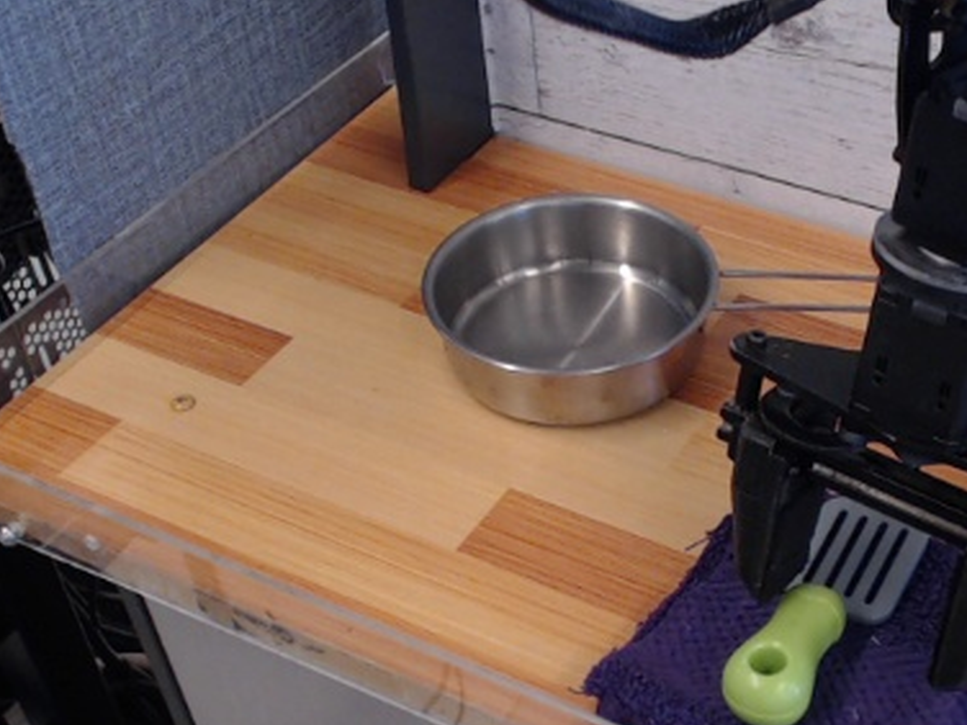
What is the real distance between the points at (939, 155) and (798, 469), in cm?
9.0
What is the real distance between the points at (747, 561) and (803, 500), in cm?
2.2
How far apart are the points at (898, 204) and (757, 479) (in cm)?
8.2
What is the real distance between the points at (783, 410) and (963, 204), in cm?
7.8
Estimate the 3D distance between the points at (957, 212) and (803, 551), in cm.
12.0
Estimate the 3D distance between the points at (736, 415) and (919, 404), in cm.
5.6
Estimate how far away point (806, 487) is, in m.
0.401
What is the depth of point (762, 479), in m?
0.388
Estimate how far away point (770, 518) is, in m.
0.392
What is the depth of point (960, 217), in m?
0.330
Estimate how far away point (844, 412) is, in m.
0.370
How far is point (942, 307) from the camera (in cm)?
34.2
